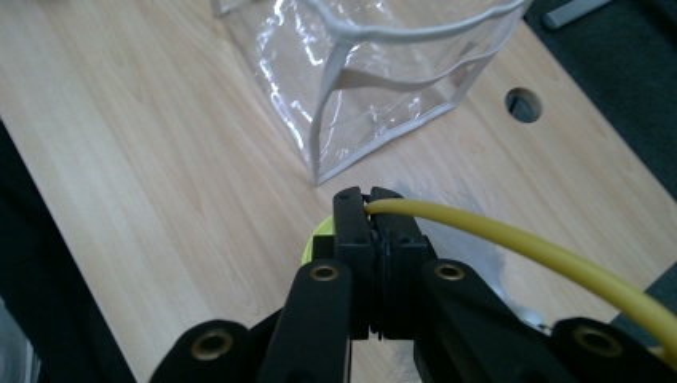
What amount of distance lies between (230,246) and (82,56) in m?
0.270

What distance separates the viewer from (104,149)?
0.357 m

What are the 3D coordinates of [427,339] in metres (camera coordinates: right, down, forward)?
(0.019, 0.032, 0.074)

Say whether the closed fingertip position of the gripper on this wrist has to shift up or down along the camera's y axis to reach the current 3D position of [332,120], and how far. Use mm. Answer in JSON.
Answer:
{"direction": "up", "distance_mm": 87}

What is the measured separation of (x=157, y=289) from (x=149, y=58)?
0.834ft

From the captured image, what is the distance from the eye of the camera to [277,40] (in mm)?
413

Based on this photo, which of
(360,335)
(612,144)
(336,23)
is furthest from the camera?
(612,144)

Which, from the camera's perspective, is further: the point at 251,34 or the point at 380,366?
the point at 251,34

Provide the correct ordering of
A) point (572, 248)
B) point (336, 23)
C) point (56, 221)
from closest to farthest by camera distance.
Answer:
point (336, 23) < point (56, 221) < point (572, 248)

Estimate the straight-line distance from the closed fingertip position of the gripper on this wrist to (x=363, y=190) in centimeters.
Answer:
27.0

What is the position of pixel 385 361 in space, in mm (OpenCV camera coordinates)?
(47, 167, 339)

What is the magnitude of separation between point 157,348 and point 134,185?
160 millimetres

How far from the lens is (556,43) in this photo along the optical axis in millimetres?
1315

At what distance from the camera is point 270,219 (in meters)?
0.361

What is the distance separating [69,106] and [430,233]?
40.7cm

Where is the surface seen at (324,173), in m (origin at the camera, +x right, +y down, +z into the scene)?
(-0.014, -0.020, 0.377)

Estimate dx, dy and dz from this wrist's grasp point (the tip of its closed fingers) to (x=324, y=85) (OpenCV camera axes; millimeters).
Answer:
(-17, -73, 105)

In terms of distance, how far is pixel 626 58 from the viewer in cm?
133.8

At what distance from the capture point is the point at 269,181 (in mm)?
371

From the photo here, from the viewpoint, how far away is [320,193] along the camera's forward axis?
0.374 m

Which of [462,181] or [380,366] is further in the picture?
[462,181]

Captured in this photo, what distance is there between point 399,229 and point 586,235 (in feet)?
1.360

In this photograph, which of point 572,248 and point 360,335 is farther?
point 572,248

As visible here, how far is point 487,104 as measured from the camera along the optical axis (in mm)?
428

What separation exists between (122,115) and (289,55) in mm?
196

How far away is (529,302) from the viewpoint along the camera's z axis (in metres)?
0.370

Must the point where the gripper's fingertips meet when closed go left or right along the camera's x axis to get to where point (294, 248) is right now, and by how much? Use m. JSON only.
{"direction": "left", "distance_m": 0.053}
